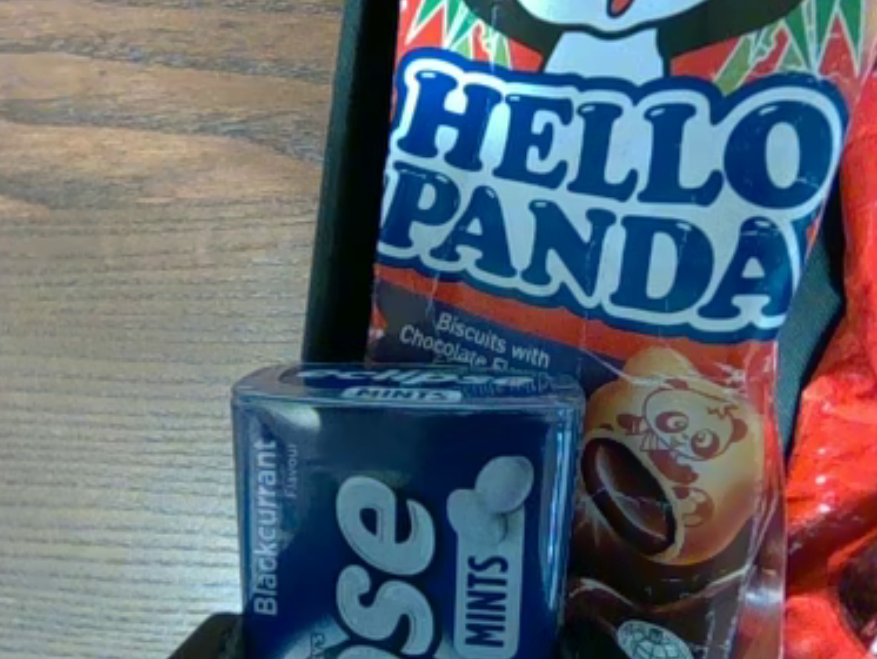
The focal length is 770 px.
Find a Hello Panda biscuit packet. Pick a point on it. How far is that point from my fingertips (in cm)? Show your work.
Where the fingertips would meet: at (386, 658), depth ≈ 9.5 cm
Hello Panda biscuit packet: at (626, 92), depth ≈ 8.5 cm
Forward = object depth - fingertip depth = 8.5 - 9.5 = -1.0 cm
Right of the fingertips ≈ 2.7 cm
Down from the fingertips ≈ -6.7 cm
Distance = √(forward² + right² + down²) = √((-1.0)² + 2.7² + (-6.7)²) = 7.3 cm
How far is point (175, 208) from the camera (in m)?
0.18
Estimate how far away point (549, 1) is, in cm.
8.7
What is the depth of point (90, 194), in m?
0.18
